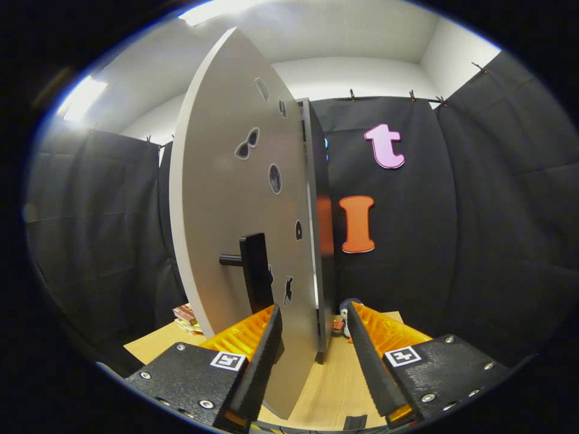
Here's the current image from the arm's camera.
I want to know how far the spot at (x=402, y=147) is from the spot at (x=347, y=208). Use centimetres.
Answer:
I get 58 cm.
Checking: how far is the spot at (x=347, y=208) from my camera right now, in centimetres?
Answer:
111 cm from the camera.
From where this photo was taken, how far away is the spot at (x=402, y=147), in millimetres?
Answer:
1010 mm, roughly.
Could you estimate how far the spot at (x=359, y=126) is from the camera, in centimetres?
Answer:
About 110 cm from the camera.
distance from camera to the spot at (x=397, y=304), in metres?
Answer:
Roughly 1.01 m from the viewpoint.
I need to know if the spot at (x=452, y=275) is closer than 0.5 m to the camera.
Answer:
no
